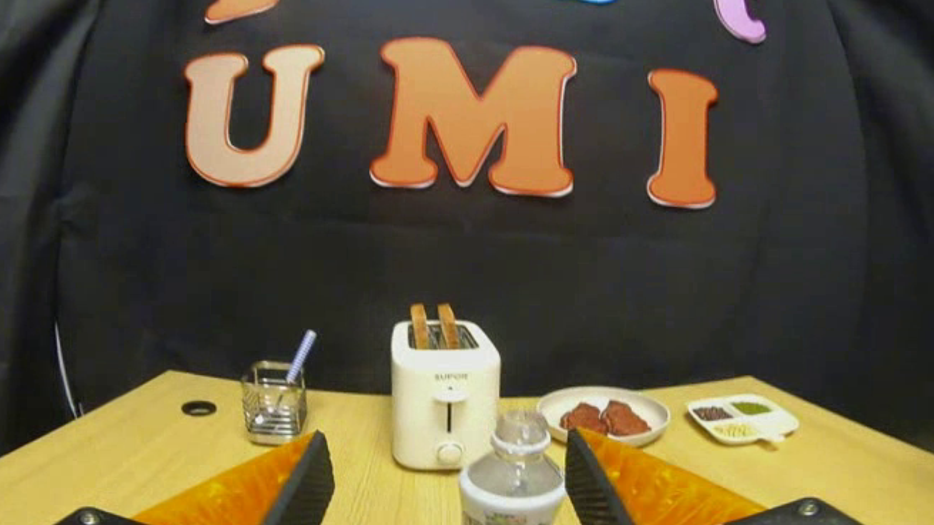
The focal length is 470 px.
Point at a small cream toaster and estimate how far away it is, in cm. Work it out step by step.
Pixel: (447, 380)
Edges: (392, 395), (498, 395)
Apparent size = 498 − 392 = 106 px
True size ≈ 11.7 cm
Depth = focal length × true size / apparent size = 470 × 11.7 / 106 = 51.9 cm
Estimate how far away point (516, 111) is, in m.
0.821
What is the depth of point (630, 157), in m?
0.838
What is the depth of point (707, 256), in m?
0.852
